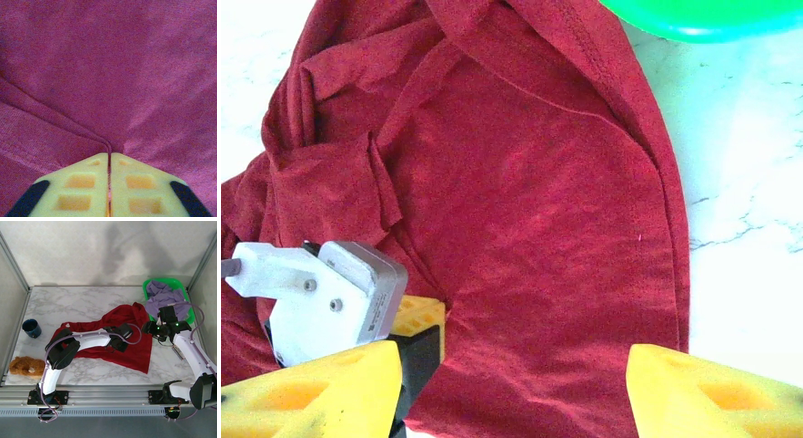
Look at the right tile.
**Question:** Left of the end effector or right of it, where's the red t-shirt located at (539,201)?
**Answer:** right

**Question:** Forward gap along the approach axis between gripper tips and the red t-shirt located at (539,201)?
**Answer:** approximately 15.5 centimeters

